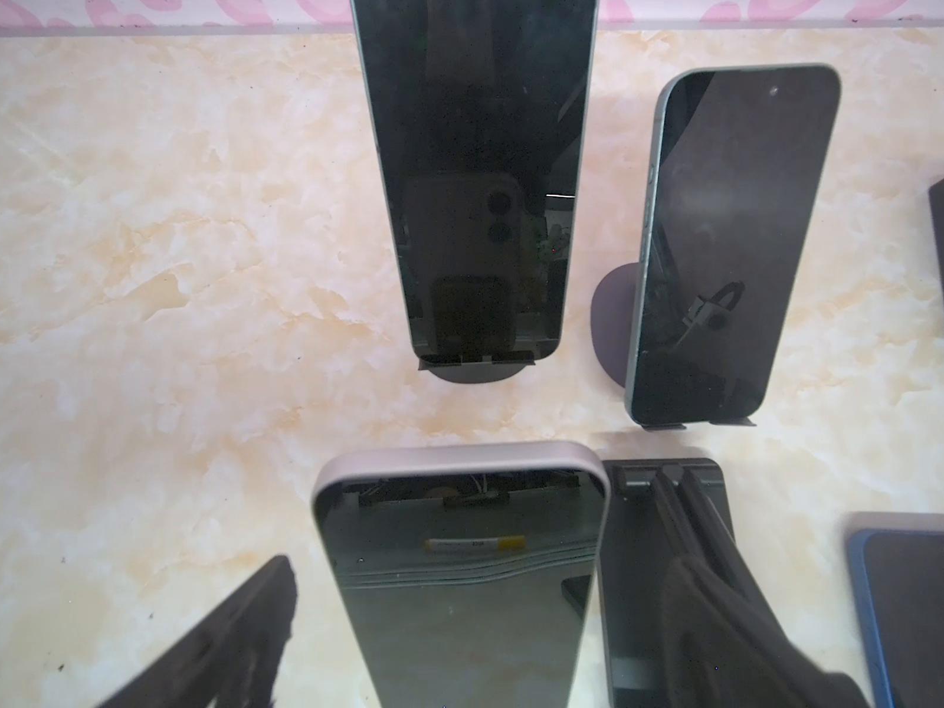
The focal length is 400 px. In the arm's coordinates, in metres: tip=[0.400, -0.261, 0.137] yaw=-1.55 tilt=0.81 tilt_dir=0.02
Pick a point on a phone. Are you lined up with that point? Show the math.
Phone: pixel (467, 619)
Going straight down, the gripper lands at: (475, 576)
Gap right in the image ≈ -0.002 m
Gap up in the image ≈ -0.014 m
Image right, in the arm's axes = (cos(yaw), sin(yaw)) = (cos(-1.55), sin(-1.55)) = (0.021, -1.000)
Image up, in the arm's axes = (-sin(yaw), cos(yaw)) = (1.000, 0.021)
Move = gap right · image right + gap up · image up = -0.002 · (0.021, -1.000) + (-0.014) · (1.000, 0.021) = (-0.014, 0.002) m
Goal = tip + move = (0.400, -0.261) + (-0.014, 0.002) = (0.386, -0.259) m
Length of the move = √((-0.014)² + 0.002²) = 0.014 m
Lined up (within 0.02 m)? 0.014 < 0.02, so yes
